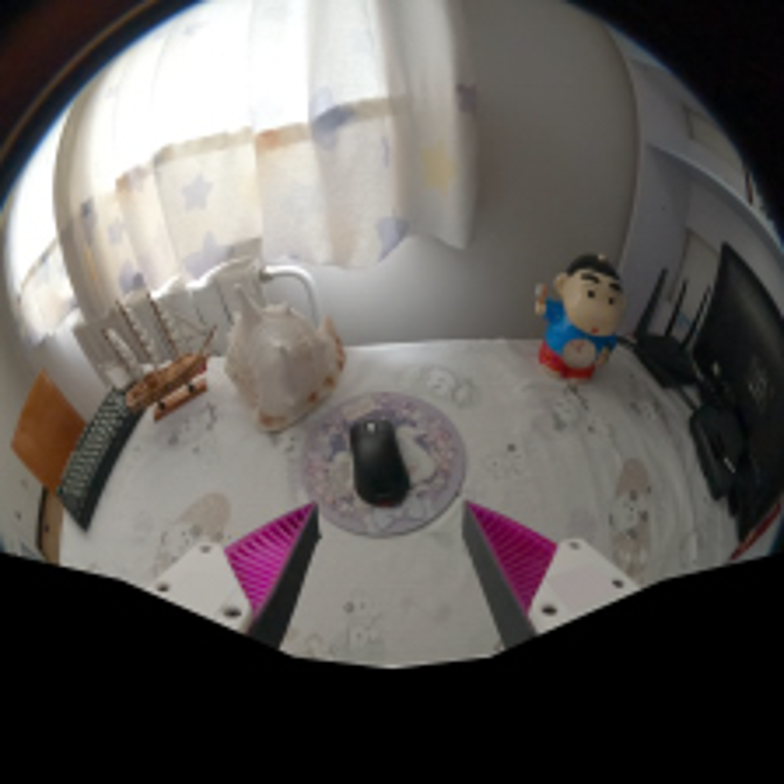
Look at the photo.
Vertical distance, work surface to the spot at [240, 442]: 0.0 in
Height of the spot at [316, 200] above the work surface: 9.4 in
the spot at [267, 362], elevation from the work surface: 4.1 in
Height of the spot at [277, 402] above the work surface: 1.7 in
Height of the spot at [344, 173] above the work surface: 11.6 in
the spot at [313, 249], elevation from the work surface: 5.2 in
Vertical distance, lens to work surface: 14.4 in
